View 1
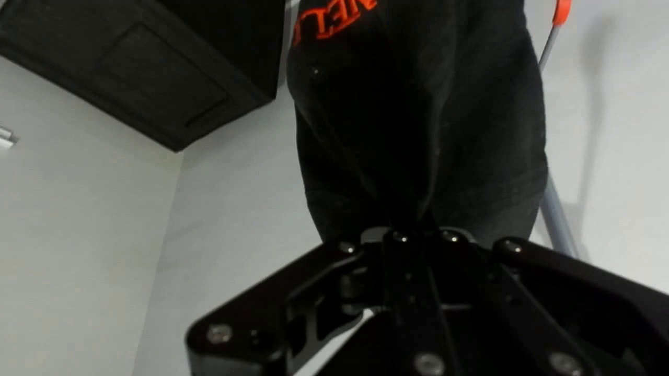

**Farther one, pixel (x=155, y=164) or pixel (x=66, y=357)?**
pixel (x=155, y=164)

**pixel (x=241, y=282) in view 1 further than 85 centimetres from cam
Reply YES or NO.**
YES

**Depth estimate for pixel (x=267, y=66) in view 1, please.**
119.3 centimetres

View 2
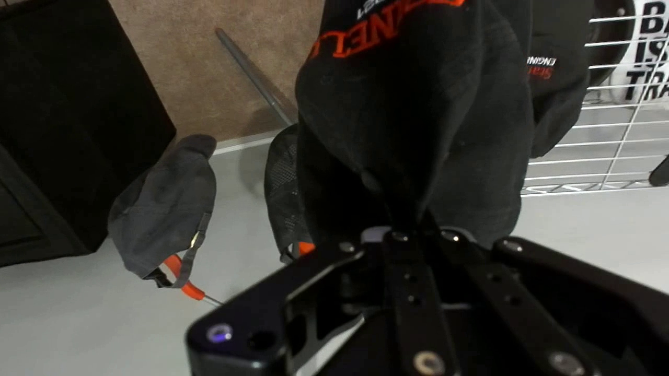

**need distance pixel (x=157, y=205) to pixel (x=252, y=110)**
114.8 centimetres

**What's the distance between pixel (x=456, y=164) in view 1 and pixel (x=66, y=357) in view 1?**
136.9 centimetres

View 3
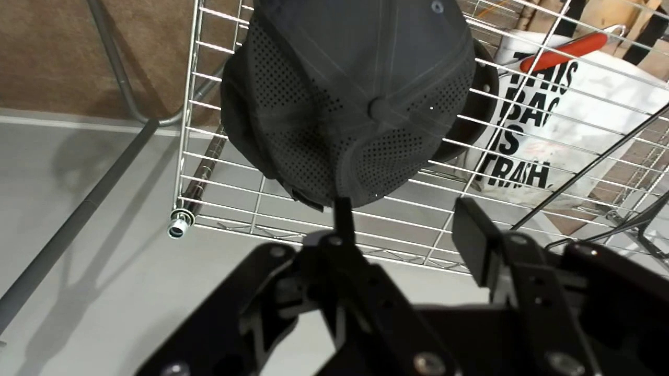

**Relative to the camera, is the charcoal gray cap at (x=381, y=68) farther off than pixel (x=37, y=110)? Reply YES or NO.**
NO

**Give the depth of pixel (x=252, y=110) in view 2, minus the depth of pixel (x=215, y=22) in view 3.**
36.0 centimetres

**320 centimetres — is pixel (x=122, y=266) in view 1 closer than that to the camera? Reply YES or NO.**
YES

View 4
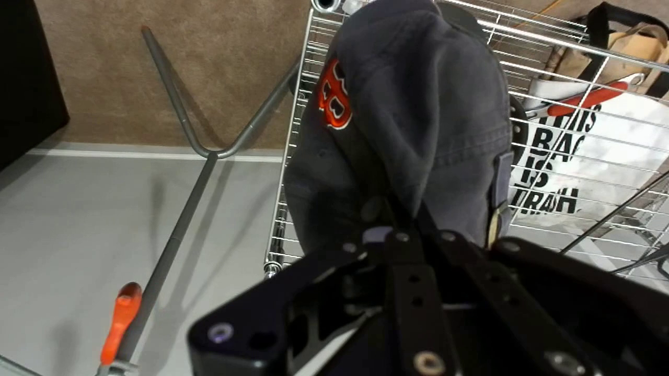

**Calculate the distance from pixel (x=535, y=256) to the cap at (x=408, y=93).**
9.5 centimetres

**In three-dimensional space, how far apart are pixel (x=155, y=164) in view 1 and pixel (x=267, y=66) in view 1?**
68.8 centimetres

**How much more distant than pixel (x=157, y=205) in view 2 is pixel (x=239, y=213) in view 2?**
75.1 centimetres

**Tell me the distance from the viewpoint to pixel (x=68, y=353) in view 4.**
78.3 centimetres

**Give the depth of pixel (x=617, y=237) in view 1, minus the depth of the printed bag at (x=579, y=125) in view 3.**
-10.5 centimetres

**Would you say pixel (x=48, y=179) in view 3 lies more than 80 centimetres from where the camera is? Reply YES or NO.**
YES

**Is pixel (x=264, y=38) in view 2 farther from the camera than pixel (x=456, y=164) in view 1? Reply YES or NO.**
YES

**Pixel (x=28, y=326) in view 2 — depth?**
110.2 centimetres

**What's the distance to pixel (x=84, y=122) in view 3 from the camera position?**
133.6 centimetres

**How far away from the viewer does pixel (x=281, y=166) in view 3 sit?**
31.0 centimetres

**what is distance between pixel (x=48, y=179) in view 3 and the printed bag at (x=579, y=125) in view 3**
127.9 centimetres

